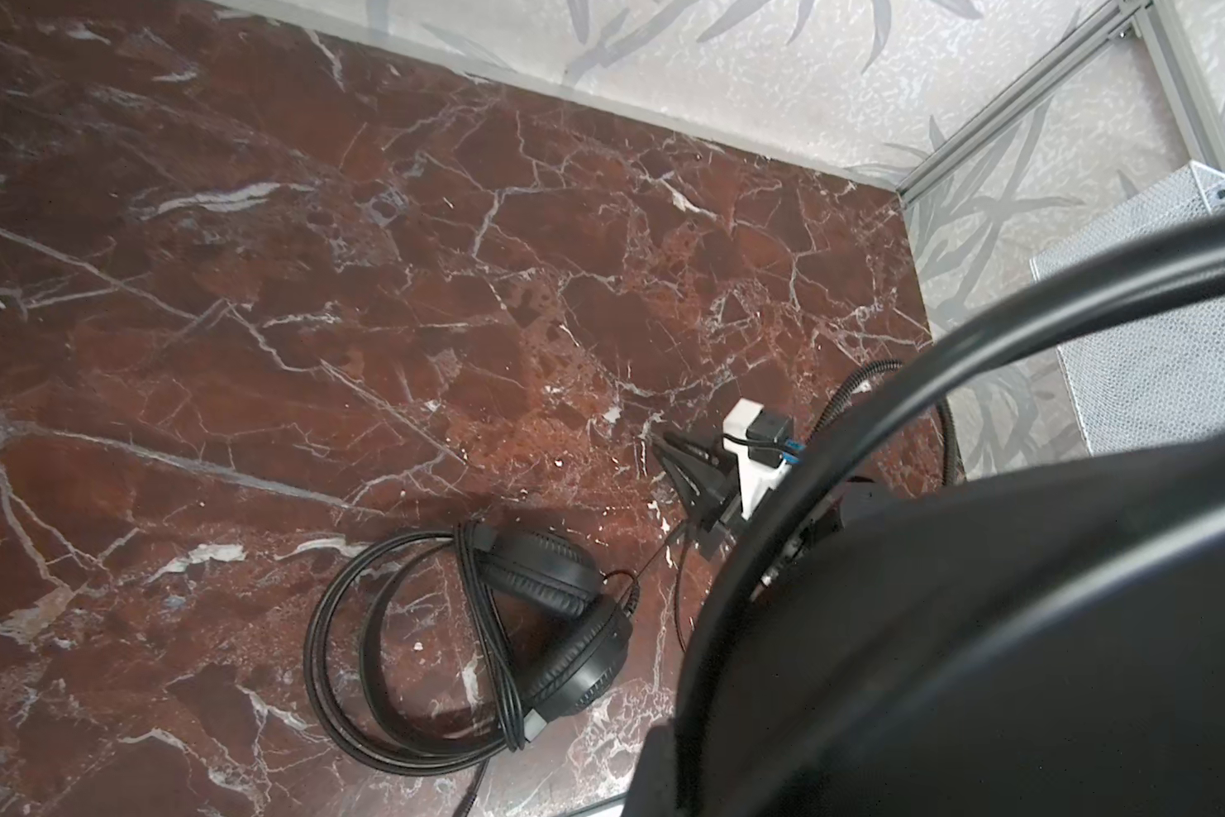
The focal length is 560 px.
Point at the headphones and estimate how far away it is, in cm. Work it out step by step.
Position in the image: (526, 564)
Edge pixels: (308, 628), (617, 674)
Span in pixels = √((617 - 308)² + (674 - 628)²) = 312 px
Real span ≈ 23.9 cm
Distance from the camera = focal length · real span / span in pixels = 560 · 23.9 / 312 = 42.9 cm
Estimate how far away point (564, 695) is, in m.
0.419
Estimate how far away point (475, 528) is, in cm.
44.2
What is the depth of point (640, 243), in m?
0.666
